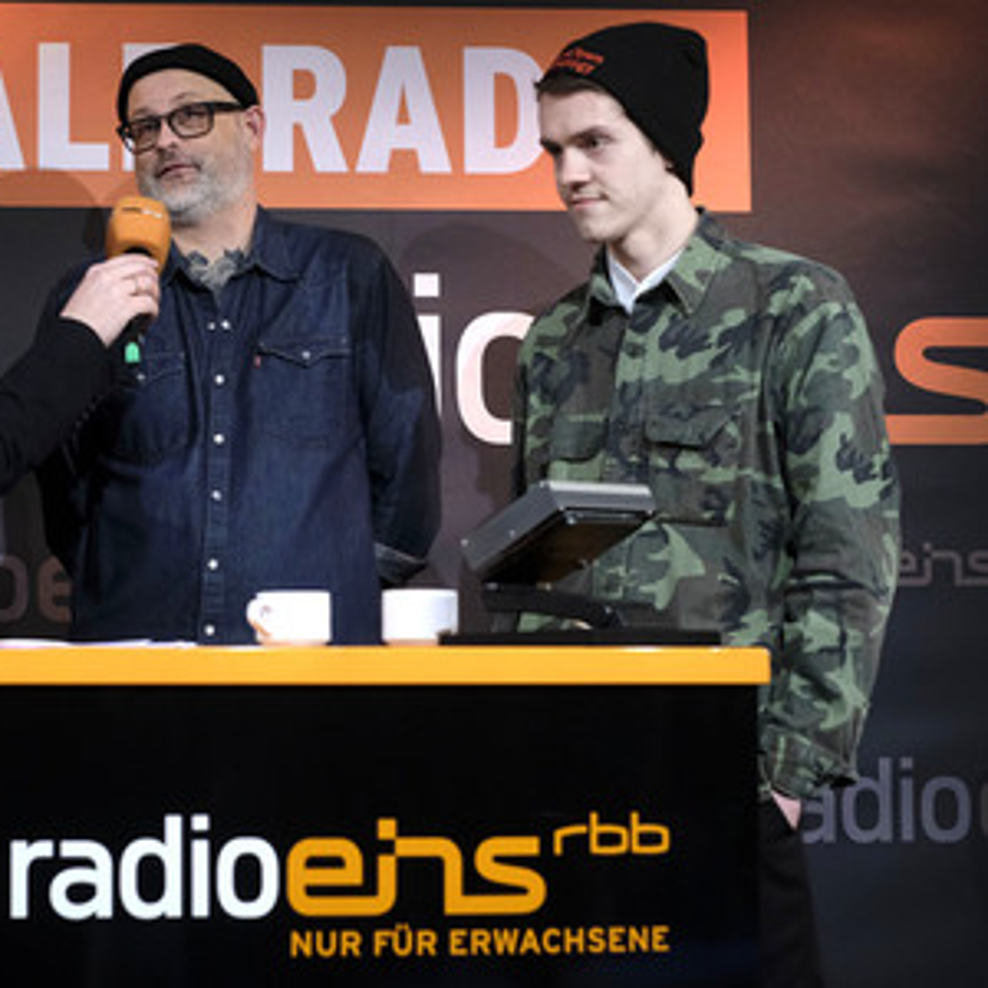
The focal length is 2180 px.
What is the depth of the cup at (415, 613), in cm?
231.0
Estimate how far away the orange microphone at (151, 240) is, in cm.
260.0
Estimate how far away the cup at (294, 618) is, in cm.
231.0
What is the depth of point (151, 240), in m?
2.561
